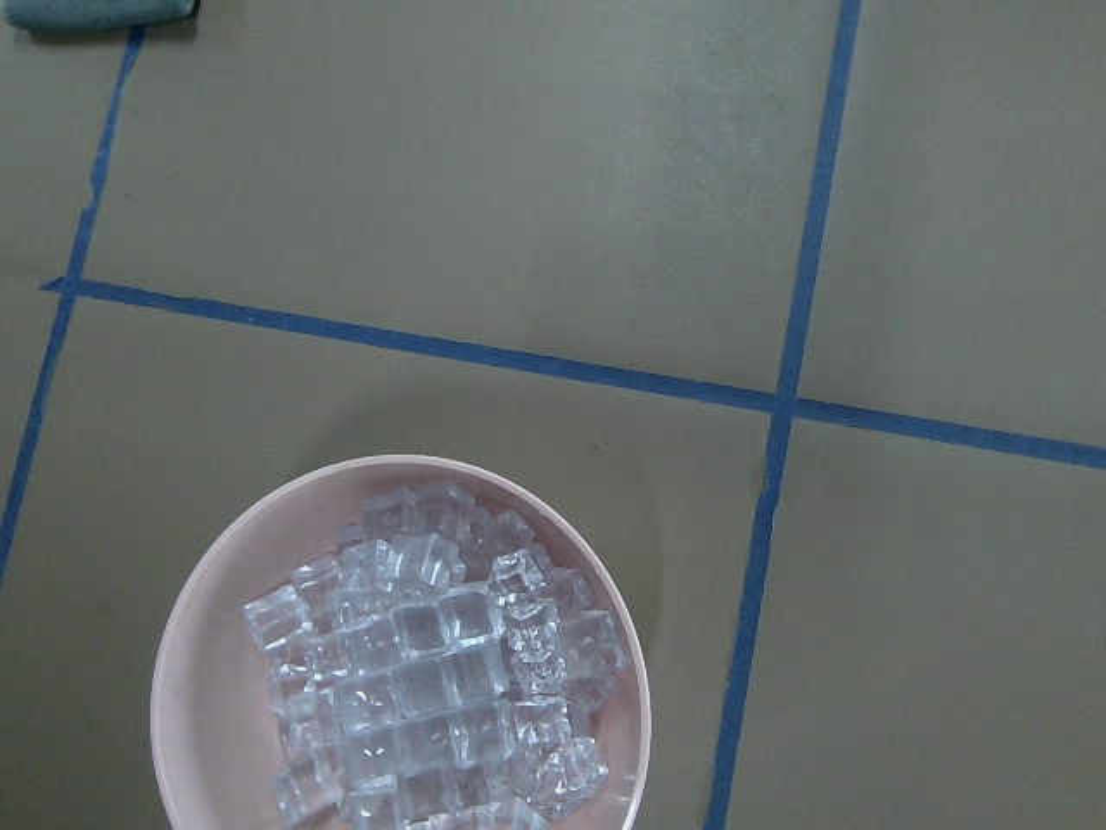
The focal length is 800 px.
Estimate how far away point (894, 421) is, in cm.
39.5
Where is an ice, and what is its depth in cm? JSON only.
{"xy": [279, 614], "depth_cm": 36.8}
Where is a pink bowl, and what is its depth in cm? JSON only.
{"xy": [213, 730], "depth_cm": 35.0}
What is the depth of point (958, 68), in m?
0.41
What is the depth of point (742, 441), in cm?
40.3
